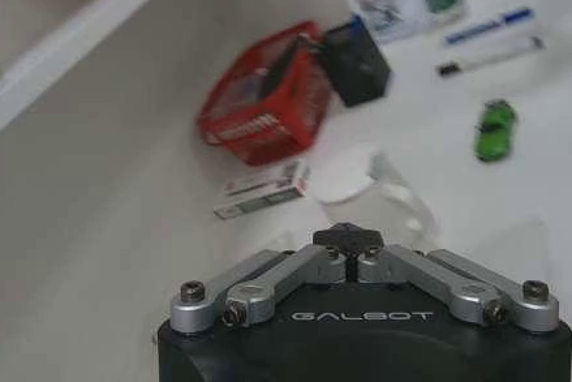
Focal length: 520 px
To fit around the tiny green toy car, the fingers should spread four centimetres.
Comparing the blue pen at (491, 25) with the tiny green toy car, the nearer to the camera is the tiny green toy car.
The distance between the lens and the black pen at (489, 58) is seventy-one centimetres.
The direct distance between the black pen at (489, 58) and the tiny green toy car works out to eighteen centimetres.
